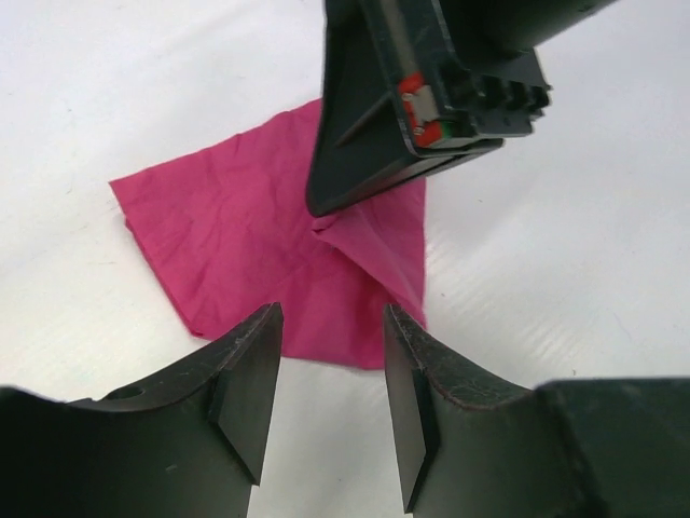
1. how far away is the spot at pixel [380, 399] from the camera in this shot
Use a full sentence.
The spot at pixel [380, 399] lies at roughly 0.211 meters from the camera.
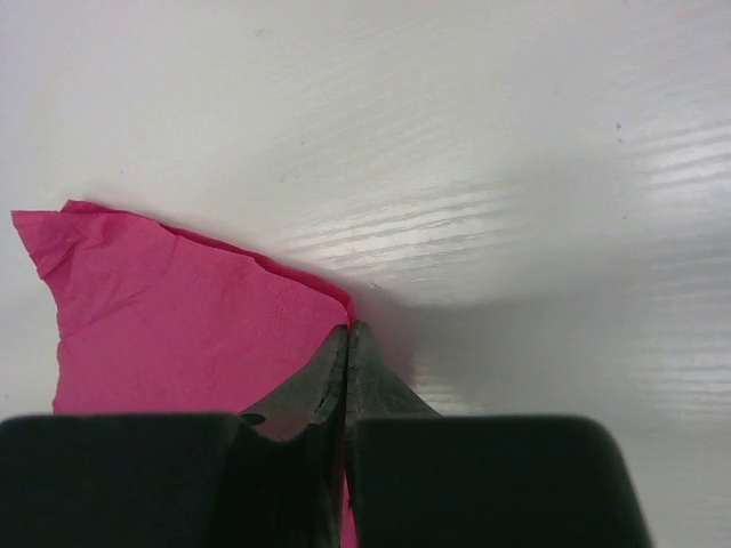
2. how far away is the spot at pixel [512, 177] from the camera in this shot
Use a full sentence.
The spot at pixel [512, 177] lies at roughly 0.139 meters from the camera.
